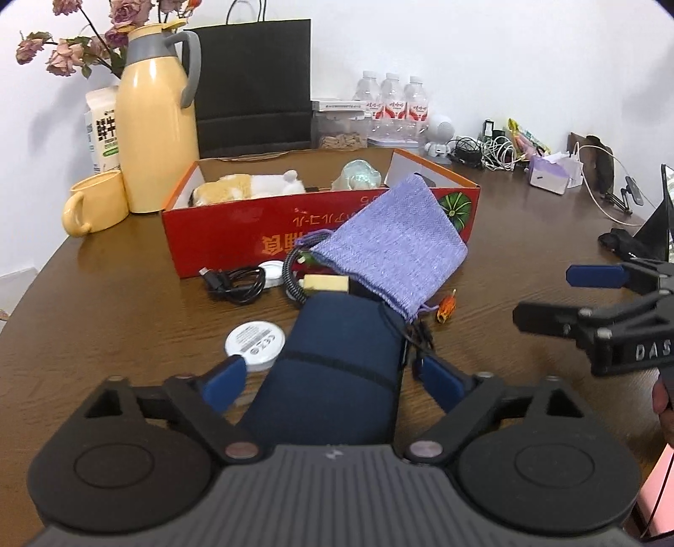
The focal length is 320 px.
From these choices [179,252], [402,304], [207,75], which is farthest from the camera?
[207,75]

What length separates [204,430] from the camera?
0.214ft

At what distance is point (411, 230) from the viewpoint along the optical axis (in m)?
0.272

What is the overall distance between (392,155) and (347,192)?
10.73 inches

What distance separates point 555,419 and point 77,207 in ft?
1.768

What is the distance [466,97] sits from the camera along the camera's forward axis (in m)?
0.745

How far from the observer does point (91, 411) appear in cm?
6.6

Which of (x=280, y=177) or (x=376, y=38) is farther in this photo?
(x=376, y=38)

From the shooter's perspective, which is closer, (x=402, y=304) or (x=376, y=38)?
(x=402, y=304)

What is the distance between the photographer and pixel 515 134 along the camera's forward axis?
2.604 feet

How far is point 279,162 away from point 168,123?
189mm

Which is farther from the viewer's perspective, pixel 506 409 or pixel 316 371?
pixel 316 371

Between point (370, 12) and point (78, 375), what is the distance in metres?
0.866

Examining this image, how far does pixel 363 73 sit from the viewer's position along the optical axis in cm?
62.9

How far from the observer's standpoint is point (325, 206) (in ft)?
0.911

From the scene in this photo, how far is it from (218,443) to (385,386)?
104 mm

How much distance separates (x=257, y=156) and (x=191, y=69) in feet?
0.579

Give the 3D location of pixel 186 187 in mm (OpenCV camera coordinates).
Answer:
(-177, -111, 333)

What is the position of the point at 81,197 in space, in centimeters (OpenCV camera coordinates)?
(-37.8, -12.4, 34.3)

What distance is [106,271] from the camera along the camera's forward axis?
29.3 centimetres

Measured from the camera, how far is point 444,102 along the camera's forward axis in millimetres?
736

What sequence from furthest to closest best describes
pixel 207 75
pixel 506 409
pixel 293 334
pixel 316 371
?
pixel 207 75, pixel 293 334, pixel 316 371, pixel 506 409

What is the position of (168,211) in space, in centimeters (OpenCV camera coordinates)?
(-14.4, -6.0, 23.9)
